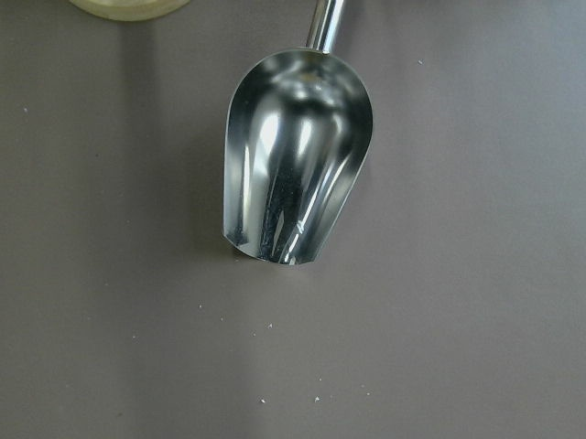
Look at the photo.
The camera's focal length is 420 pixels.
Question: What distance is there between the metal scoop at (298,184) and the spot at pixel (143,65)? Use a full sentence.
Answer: The straight-line distance between the metal scoop at (298,184) and the spot at pixel (143,65) is 15.3 cm.

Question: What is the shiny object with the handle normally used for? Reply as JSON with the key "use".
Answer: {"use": "scooping and transferring loose dry material"}

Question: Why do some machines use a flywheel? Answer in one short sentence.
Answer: A flywheel stores rotational energy and helps keep the machine's speed steady.

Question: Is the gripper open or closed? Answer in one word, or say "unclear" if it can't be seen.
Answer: Unclear

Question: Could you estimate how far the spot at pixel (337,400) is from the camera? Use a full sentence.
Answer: Measured from the camera, the spot at pixel (337,400) is 31.2 cm away.

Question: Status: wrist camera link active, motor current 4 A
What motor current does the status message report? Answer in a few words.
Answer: The motor current is 4 A.

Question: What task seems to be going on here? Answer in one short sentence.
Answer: It looks like loose material is being scooped, though the scoop is empty in this view.

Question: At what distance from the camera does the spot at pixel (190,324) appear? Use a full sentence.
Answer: Measured from the camera, the spot at pixel (190,324) is 31.5 cm away.

